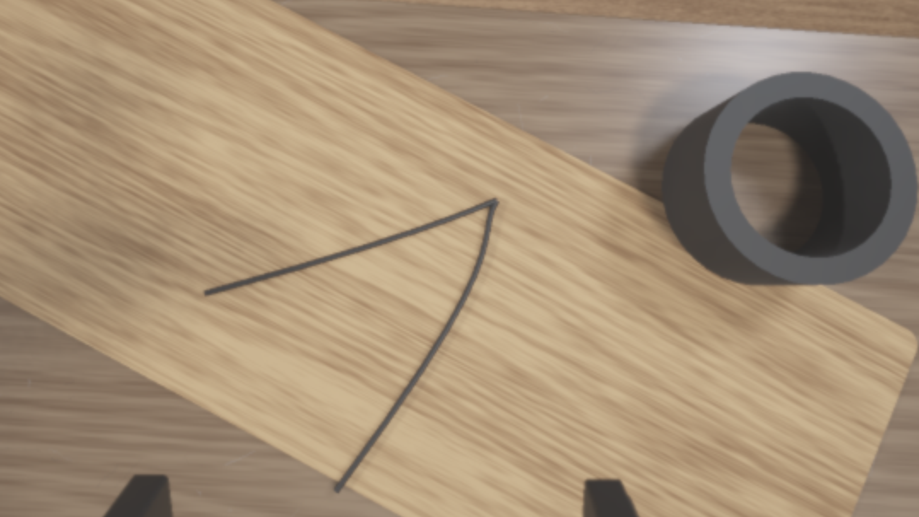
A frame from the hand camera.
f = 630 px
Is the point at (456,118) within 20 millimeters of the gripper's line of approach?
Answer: no
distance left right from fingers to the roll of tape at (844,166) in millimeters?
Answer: right 217
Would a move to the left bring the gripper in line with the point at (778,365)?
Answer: no
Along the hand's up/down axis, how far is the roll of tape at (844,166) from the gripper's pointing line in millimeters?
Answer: up 14
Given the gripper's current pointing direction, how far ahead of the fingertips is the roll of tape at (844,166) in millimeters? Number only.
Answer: 240
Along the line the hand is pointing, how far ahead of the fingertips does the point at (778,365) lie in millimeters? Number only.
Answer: 221
